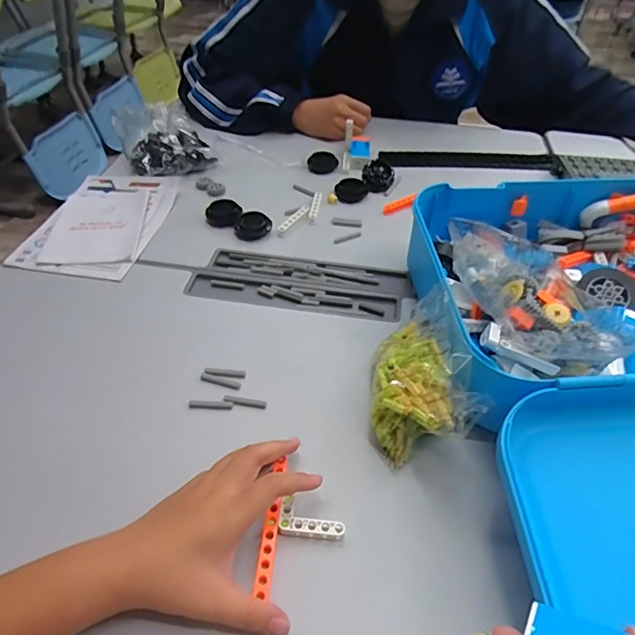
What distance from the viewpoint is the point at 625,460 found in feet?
1.18

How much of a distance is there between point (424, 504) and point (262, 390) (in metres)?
0.17

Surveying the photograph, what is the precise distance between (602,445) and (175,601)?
12.57 inches

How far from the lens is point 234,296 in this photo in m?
0.54

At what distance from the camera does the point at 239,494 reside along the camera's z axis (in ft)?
1.11

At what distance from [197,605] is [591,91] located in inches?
37.25

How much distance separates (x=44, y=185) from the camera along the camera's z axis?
1.49 m

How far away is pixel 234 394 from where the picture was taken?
445mm

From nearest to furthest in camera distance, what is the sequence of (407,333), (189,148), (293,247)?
(407,333) < (293,247) < (189,148)

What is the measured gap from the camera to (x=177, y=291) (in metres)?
0.54

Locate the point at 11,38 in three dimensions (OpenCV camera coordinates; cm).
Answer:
(-95.7, -87.4, 150.6)

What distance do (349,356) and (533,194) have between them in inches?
11.31

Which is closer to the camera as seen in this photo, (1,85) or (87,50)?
(1,85)

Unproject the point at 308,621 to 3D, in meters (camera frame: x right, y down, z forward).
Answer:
(-0.006, 0.201, 0.318)

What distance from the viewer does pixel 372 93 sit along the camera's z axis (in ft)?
2.84

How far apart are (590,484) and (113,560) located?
334mm

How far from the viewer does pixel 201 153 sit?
71.0 cm

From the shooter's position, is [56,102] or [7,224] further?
[56,102]

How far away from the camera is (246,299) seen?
53.8 cm

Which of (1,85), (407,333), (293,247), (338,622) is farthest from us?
(1,85)

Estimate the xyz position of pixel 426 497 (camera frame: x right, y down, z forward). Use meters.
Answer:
(0.087, 0.143, 0.383)

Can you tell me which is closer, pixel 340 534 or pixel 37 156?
pixel 340 534

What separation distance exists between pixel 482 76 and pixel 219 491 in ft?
2.69
